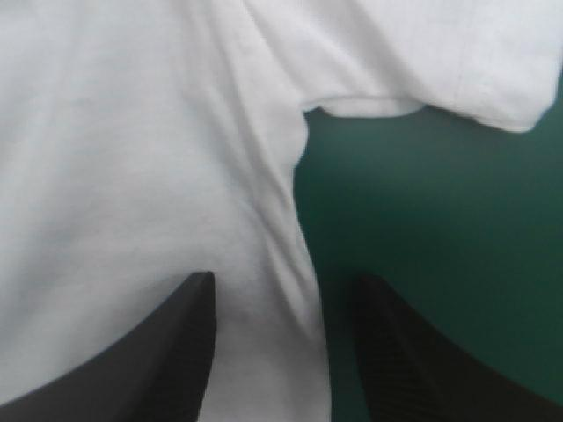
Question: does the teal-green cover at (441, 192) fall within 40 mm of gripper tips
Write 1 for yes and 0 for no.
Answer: 0

